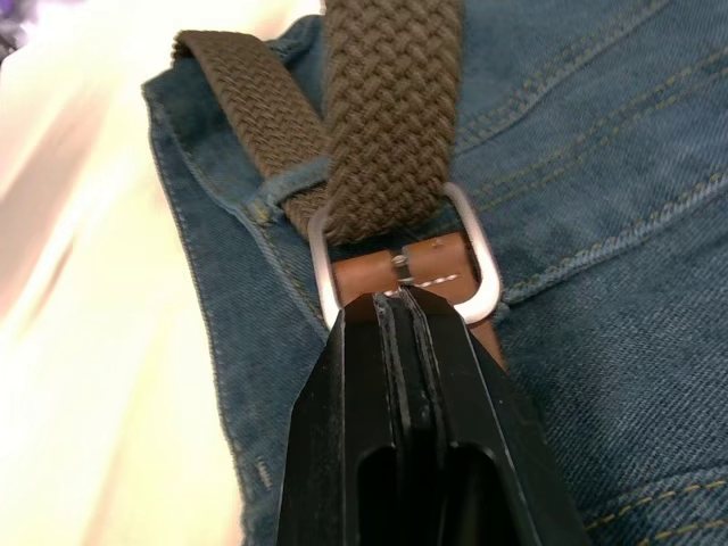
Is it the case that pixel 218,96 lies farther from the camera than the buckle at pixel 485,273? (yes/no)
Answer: Yes.
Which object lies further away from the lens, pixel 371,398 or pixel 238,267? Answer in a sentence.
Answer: Between pixel 371,398 and pixel 238,267, the greater distance from the camera belongs to pixel 238,267.
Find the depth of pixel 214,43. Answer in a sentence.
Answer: From where the picture was taken, pixel 214,43 is about 0.196 meters away.
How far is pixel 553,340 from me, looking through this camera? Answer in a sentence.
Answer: The camera sees pixel 553,340 at a depth of 0.107 meters.
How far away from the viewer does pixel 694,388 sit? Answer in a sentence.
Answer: The distance between the camera and pixel 694,388 comes out to 0.093 meters.
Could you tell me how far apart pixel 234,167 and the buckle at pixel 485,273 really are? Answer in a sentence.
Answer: The distance from pixel 234,167 to the buckle at pixel 485,273 is 0.133 meters.
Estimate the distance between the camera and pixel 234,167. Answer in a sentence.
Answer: From the lens, pixel 234,167 is about 0.195 meters away.
